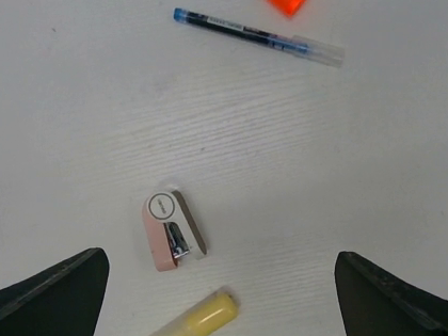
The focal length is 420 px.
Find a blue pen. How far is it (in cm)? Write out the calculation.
Position in the image: (297, 45)
Edges: (174, 12), (342, 58)
Apparent size = sqrt((342 - 174)^2 + (58 - 12)^2) = 174 px
Physical size: about 14.1 cm
Depth = focal length * physical size / apparent size = 420 * 14.1 / 174 = 34.0 cm
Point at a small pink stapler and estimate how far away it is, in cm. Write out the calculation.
Position in the image: (173, 235)
Edges: (155, 193), (181, 257)
Apparent size = sqrt((181 - 155)^2 + (257 - 193)^2) = 69 px
Physical size: about 5.7 cm
Depth = focal length * physical size / apparent size = 420 * 5.7 / 69 = 34.7 cm
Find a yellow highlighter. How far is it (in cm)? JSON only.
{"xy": [218, 308], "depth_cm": 35.0}
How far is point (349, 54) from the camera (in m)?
0.34
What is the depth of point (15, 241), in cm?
36.3
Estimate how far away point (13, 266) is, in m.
0.37
